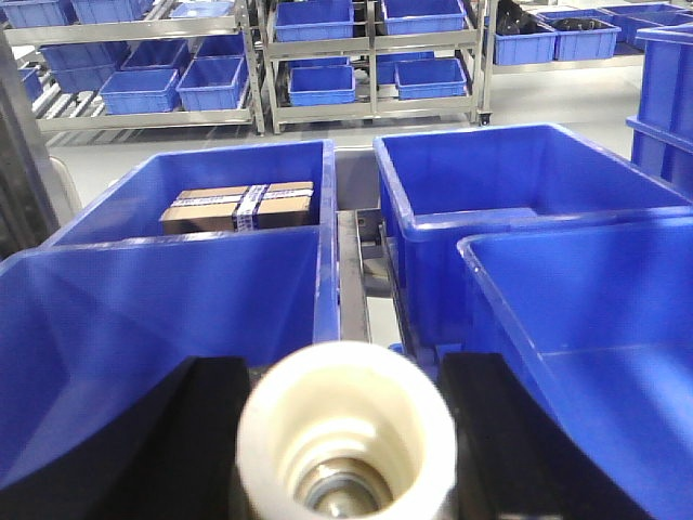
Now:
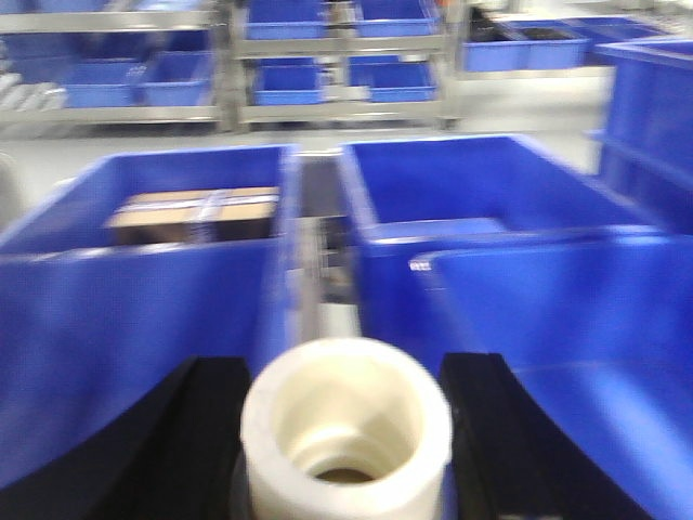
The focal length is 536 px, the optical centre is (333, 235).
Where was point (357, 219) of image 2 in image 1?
[395, 207]
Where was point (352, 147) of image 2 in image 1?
[387, 140]
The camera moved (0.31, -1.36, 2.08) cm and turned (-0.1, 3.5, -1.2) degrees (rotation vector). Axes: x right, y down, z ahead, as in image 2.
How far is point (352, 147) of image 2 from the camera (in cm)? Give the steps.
In image 1: (387, 140)
Lens distortion: small
Without the rotation = (387, 140) rotated by (0.1, -3.5, 1.2) degrees = (356, 140)
Disparity in y = 140 − 147 = -7 px, too small to triangulate
Depth by eye ≈ 90.7 cm
